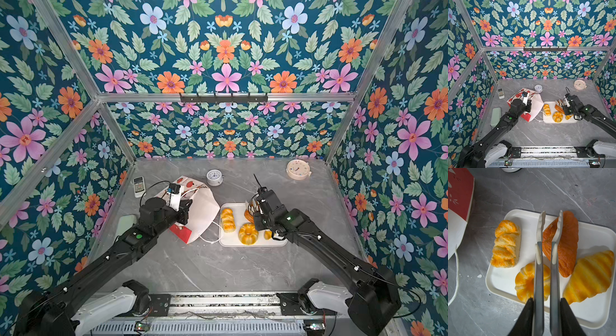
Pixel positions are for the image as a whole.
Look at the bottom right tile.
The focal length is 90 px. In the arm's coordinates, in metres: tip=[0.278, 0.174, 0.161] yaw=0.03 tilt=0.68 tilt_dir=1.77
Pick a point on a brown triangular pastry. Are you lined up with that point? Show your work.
Brown triangular pastry: pixel (567, 243)
Where the gripper would land, going straight down: (545, 302)
Gap right in the image ≈ 0.033 m
Gap up in the image ≈ 0.082 m
Image right, in the arm's axes = (cos(yaw), sin(yaw)) = (cos(0.03), sin(0.03)) = (1.000, 0.030)
Image up, in the arm's axes = (-sin(yaw), cos(yaw)) = (-0.030, 1.000)
Move = gap right × image right + gap up × image up = 0.033 × (1.000, 0.030) + 0.082 × (-0.030, 1.000) = (0.031, 0.083) m
New position = tip + move = (0.278, 0.174) + (0.031, 0.083) = (0.309, 0.257) m
Distance to move = √(0.031² + 0.083²) = 0.089 m
Lined up (within 0.02 m)? 0.089 ≥ 0.02, so no
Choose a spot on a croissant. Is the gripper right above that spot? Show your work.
Croissant: pixel (590, 272)
Where the gripper would land, going straight down: (545, 302)
Gap right in the image ≈ 0.079 m
Gap up in the image ≈ 0.024 m
Image right, in the arm's axes = (cos(yaw), sin(yaw)) = (cos(0.03), sin(0.03)) = (1.000, 0.030)
Image up, in the arm's axes = (-sin(yaw), cos(yaw)) = (-0.030, 1.000)
Move = gap right × image right + gap up × image up = 0.079 × (1.000, 0.030) + 0.024 × (-0.030, 1.000) = (0.078, 0.026) m
New position = tip + move = (0.278, 0.174) + (0.078, 0.026) = (0.356, 0.200) m
Distance to move = √(0.078² + 0.026²) = 0.082 m
Lined up (within 0.02 m)? 0.082 ≥ 0.02, so no
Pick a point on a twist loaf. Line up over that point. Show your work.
Twist loaf: pixel (506, 245)
Where the gripper would land, going straight down: (545, 302)
Gap right in the image ≈ -0.109 m
Gap up in the image ≈ 0.084 m
Image right, in the arm's axes = (cos(yaw), sin(yaw)) = (cos(0.03), sin(0.03)) = (1.000, 0.030)
Image up, in the arm's axes = (-sin(yaw), cos(yaw)) = (-0.030, 1.000)
Move = gap right × image right + gap up × image up = -0.109 × (1.000, 0.030) + 0.084 × (-0.030, 1.000) = (-0.112, 0.081) m
New position = tip + move = (0.278, 0.174) + (-0.112, 0.081) = (0.166, 0.255) m
Distance to move = √((-0.112)² + 0.081²) = 0.138 m
Lined up before moving (within 0.02 m)? 0.138 ≥ 0.02, so no
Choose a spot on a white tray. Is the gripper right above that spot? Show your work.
White tray: pixel (594, 313)
Where the gripper would land, going straight down: (545, 302)
Gap right in the image ≈ 0.093 m
Gap up in the image ≈ -0.063 m
Image right, in the arm's axes = (cos(yaw), sin(yaw)) = (cos(0.03), sin(0.03)) = (1.000, 0.030)
Image up, in the arm's axes = (-sin(yaw), cos(yaw)) = (-0.030, 1.000)
Move = gap right × image right + gap up × image up = 0.093 × (1.000, 0.030) + (-0.063) × (-0.030, 1.000) = (0.095, -0.060) m
New position = tip + move = (0.278, 0.174) + (0.095, -0.060) = (0.373, 0.114) m
Distance to move = √(0.095² + (-0.060)²) = 0.112 m
Lined up (within 0.02 m)? 0.112 ≥ 0.02, so no
